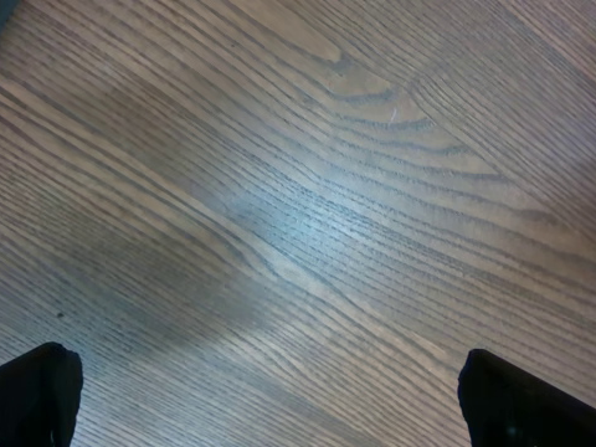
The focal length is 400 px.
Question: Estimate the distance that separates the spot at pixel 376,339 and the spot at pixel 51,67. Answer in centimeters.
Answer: 24.9

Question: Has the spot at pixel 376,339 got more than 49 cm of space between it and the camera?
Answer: Nope

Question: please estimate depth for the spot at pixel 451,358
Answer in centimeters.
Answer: 27.7

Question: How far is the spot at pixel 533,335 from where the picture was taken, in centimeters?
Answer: 29.2

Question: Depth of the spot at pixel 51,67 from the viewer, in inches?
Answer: 8.1

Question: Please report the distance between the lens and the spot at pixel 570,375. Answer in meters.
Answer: 0.301

